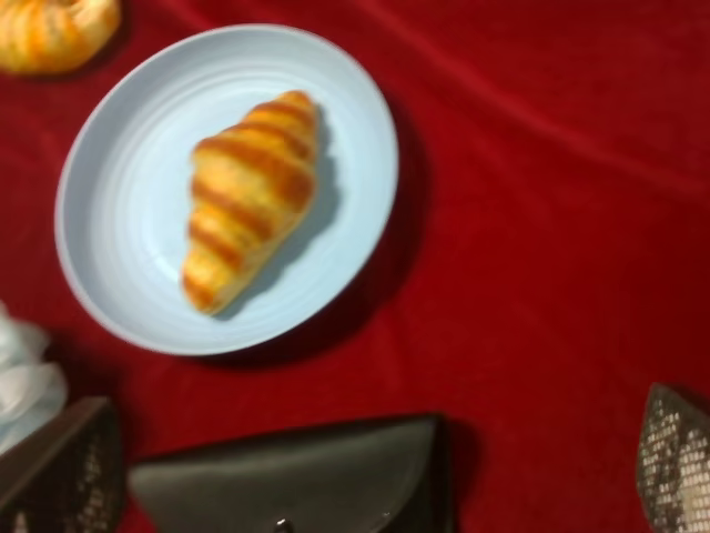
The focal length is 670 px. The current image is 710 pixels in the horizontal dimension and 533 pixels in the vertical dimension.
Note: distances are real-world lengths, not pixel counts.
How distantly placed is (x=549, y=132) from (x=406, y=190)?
97 mm

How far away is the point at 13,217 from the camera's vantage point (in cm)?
48.6

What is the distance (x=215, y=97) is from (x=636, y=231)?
0.293 m

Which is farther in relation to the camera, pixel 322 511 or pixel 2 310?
pixel 2 310

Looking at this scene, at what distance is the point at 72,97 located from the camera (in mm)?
509

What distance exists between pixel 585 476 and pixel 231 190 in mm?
254

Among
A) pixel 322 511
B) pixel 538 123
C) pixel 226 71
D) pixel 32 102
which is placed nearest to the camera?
pixel 322 511

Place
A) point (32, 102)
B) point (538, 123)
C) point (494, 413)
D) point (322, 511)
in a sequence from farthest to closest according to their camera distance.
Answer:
1. point (32, 102)
2. point (538, 123)
3. point (494, 413)
4. point (322, 511)

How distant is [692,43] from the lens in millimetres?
429

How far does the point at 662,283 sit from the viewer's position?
38.7 centimetres

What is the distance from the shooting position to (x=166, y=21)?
0.514 metres

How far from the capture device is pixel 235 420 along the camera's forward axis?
40.8 cm

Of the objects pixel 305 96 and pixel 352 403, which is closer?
pixel 352 403

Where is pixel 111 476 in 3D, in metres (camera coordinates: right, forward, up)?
(-0.038, 0.104, -0.032)

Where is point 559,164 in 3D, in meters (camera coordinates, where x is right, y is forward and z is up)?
(0.125, 0.421, 0.064)

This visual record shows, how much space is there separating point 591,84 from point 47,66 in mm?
387

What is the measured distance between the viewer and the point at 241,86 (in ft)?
1.569

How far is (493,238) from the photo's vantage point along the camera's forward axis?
414 mm

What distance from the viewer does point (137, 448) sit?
0.415 m

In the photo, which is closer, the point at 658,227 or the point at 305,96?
the point at 658,227

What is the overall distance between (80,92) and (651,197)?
405 millimetres

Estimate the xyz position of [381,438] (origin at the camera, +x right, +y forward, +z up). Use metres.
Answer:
(0.012, 0.354, -0.089)

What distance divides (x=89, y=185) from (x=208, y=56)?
121mm
